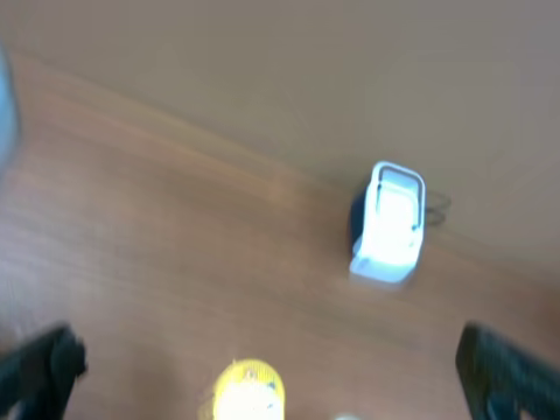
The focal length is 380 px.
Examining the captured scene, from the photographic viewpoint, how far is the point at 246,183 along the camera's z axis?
1.909 feet

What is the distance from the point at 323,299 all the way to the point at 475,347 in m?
0.42

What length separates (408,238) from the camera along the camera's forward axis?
0.54 meters

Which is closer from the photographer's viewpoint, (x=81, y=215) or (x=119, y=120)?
(x=81, y=215)

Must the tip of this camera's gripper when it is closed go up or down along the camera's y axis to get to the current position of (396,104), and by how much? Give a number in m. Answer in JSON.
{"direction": "up", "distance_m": 0.173}

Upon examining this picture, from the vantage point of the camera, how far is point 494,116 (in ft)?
1.61

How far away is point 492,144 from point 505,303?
0.926 ft

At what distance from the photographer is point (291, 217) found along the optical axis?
1.878 feet

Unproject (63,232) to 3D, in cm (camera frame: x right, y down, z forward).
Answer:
(-24.8, 2.6, 42.4)

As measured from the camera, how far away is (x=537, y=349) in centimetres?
59.4

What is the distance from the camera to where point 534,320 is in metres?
0.64

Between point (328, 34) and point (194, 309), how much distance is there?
358 mm

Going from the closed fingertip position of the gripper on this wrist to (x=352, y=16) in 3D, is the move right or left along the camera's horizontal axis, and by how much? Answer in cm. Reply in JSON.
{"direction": "right", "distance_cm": 8.7}

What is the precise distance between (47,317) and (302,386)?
27.5cm

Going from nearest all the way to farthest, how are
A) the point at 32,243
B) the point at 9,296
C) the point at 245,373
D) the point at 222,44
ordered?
the point at 245,373
the point at 9,296
the point at 32,243
the point at 222,44

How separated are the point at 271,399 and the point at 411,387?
24.3 cm

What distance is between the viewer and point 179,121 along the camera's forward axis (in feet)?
1.89

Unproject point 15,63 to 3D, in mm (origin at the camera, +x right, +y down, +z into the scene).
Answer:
(-392, -217, 544)

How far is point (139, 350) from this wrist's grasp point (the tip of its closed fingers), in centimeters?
33.3

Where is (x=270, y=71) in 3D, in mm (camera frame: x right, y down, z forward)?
(-13, -181, 496)

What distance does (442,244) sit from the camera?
2.190 feet

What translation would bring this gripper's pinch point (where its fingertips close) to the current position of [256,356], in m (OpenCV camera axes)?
(-0.023, 0.129, 0.325)

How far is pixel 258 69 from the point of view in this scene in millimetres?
496

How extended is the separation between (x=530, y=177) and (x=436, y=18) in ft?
0.92

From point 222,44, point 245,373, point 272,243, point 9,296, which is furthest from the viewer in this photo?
point 272,243

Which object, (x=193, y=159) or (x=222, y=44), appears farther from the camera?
(x=193, y=159)

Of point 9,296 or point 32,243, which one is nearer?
point 9,296
